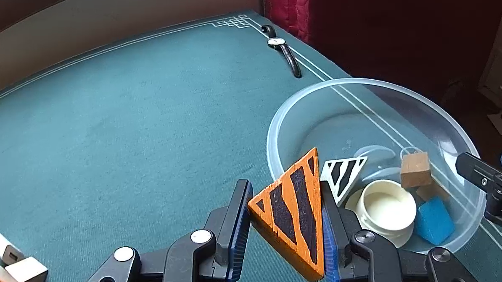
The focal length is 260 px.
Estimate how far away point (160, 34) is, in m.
0.47
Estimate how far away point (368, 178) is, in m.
0.23
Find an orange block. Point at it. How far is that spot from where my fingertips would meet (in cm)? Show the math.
Where the fingertips would meet: pixel (280, 186), depth ≈ 13.1 cm
Orange block: pixel (286, 215), depth ≈ 9.5 cm
Forward = object depth − fingertip depth = 9.5 − 13.1 = -3.6 cm
Right of the fingertips ≈ 0.2 cm
Down from the fingertips ≈ 0.2 cm
Distance = √(forward² + right² + down²) = √((-3.6)² + 0.2² + 0.2²) = 3.6 cm
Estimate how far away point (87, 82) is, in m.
0.34
